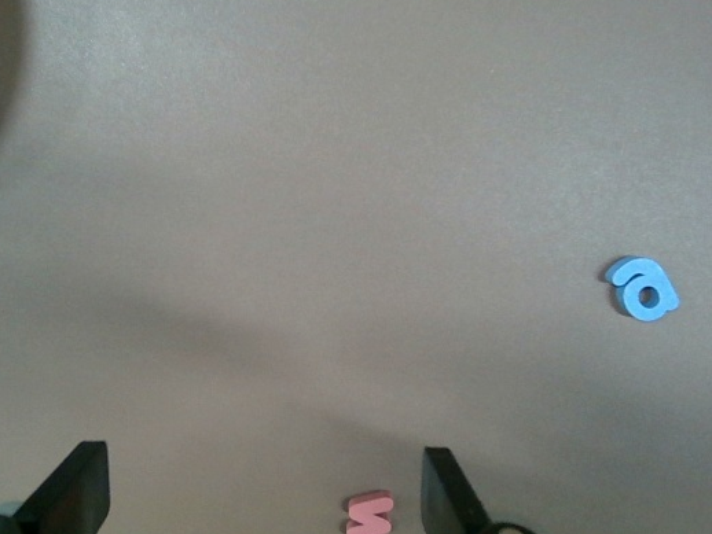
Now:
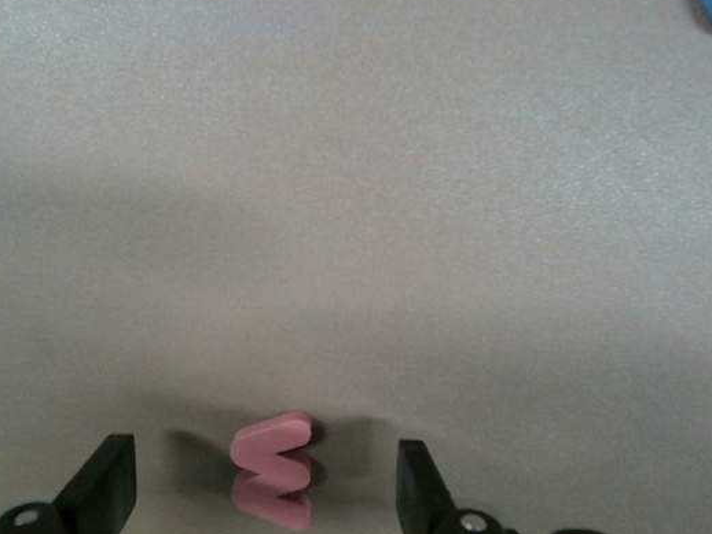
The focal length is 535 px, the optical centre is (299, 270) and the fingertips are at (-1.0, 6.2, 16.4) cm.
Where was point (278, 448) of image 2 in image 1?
[374, 511]
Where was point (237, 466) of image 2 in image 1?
[348, 517]
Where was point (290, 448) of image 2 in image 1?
[382, 511]
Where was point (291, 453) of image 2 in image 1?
[382, 514]
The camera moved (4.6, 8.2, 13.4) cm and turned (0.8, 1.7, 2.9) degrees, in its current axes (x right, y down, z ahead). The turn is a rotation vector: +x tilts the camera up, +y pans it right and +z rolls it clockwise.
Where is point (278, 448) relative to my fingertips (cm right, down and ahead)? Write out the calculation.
In image 1: (374, 511)
Lens distortion: small
Without the rotation = (374, 511) rotated by (-0.8, -1.7, -2.9) degrees = (371, 515)
Disparity in x = 371 − 278 = 93 px
Pixels from centre = 371 − 299 = 72 px
Depth = (focal length × move right − pixels from centre × move ahead) / disparity = (535 × 4.6 − 72 × 13.4) / 93 = (2461 − 964.8) / 93 = 1496.2 / 93 = 16.1 cm
Right of the camera = (x − centre x) × depth / focal length = (278 − 299) × 16.1 / 535 = -0.6 cm
Down from the camera = (y − centre y) × depth / focal length = (448 − 270) × 16.1 / 535 = 5.4 cm
From the fingertips = (right, down, depth) − fingertips = (-0.6, 5.4, 16.1) − (-1.0, 6.2, 16.4) = (0.4, -0.8, -0.3) cm
Between the fingers? yes
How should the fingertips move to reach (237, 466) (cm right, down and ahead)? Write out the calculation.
In image 1: (348, 517)
Lens distortion: small
Without the rotation = (348, 517) rotated by (-0.8, -1.7, -2.9) degrees = (345, 523)
Disparity in x = 345 − 237 = 108 px
Pixels from centre = 345 − 299 = 46 px
Depth = (focal length × move right − pixels from centre × move ahead) / disparity = (535 × 4.6 − 46 × 13.4) / 108 = (2461 − 616.4) / 108 = 1844.6 / 108 = 17.1 cm
Right of the camera = (x − centre x) × depth / focal length = (237 − 299) × 17.1 / 535 = -2.0 cm
Down from the camera = (y − centre y) × depth / focal length = (466 − 270) × 17.1 / 535 = 6.3 cm
From the fingertips = (right, down, depth) − fingertips = (-2.0, 6.3, 17.1) − (-1.0, 6.2, 16.4) = (-1.0, 0.1, 0.7) cm
Between the fingers? maybe
